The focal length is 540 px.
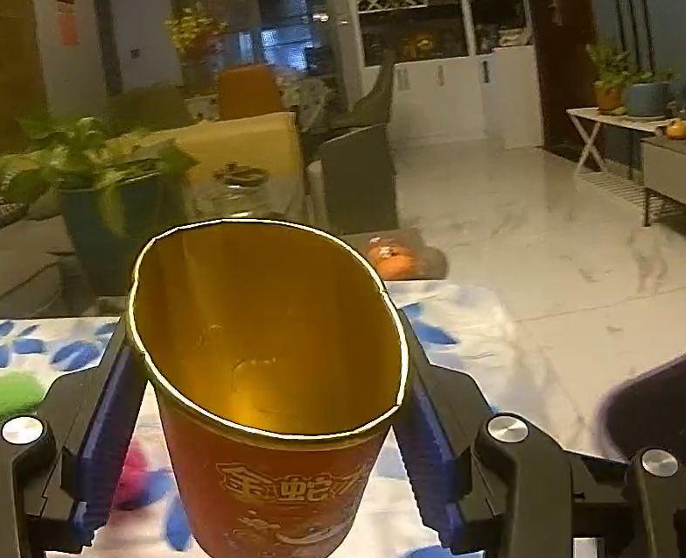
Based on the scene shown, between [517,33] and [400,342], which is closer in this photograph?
[400,342]

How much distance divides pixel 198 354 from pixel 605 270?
1933 millimetres

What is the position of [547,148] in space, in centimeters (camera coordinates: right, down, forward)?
(164.0, -96.8, 399.0)

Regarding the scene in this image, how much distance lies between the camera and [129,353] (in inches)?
3.95

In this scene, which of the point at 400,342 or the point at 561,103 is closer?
the point at 400,342

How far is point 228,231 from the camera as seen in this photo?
138 mm

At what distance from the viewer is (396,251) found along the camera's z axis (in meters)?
0.89

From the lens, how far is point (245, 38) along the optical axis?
4.61 m

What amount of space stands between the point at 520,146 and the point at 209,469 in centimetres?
451.5

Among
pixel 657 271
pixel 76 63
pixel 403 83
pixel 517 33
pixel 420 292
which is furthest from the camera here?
pixel 403 83

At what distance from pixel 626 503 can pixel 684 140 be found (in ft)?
7.48

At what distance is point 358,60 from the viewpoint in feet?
15.15

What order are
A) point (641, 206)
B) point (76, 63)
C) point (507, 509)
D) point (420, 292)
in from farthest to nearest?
1. point (76, 63)
2. point (641, 206)
3. point (420, 292)
4. point (507, 509)

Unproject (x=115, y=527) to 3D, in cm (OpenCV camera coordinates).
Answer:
(-13.0, 15.6, 28.4)

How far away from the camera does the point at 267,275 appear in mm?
143

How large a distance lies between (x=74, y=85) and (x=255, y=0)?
1.94 m

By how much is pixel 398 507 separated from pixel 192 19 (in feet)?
12.23

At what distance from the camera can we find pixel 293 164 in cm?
209.8

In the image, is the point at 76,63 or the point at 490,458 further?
the point at 76,63

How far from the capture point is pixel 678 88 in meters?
2.12

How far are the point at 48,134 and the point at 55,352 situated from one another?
0.28 m

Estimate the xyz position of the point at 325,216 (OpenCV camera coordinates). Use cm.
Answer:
(-6.7, -24.6, 214.6)

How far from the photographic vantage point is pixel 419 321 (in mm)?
488
